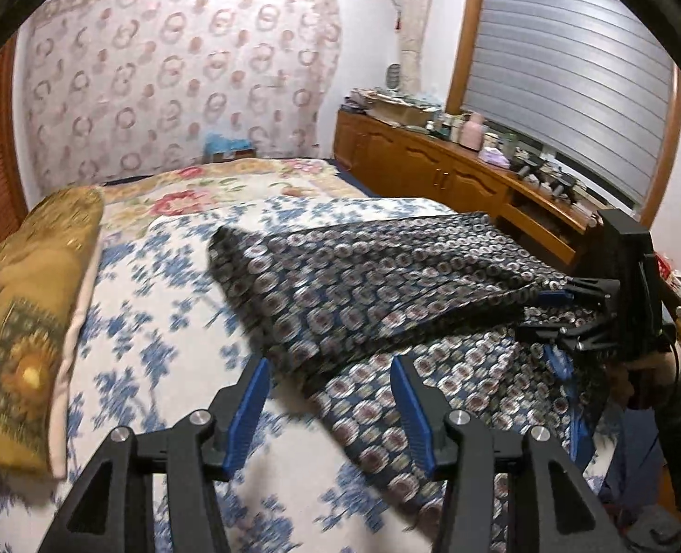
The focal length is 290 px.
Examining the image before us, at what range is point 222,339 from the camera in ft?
0.660

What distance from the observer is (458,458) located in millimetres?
59

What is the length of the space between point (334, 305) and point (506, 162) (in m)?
1.472

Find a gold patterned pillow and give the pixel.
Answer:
(22, 324)

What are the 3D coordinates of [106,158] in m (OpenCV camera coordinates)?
(-1.516, -0.799, 1.287)

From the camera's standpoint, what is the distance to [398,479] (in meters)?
0.132

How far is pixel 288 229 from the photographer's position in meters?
0.337

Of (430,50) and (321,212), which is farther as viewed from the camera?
(430,50)

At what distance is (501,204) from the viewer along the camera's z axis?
1.162 m

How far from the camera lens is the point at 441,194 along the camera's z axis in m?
1.453

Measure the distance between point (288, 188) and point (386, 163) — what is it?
889mm

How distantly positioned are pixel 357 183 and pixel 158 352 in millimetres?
1293

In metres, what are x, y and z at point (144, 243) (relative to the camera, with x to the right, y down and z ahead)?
(-0.227, -0.041, 0.276)

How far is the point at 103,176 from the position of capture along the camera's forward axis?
4.392 feet

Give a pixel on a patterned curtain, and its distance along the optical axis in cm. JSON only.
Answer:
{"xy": [176, 81], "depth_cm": 129.1}

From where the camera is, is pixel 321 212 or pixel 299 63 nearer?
pixel 321 212

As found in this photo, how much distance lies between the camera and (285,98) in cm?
173.9

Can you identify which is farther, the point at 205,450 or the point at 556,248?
the point at 556,248

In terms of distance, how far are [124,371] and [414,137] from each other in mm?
1714
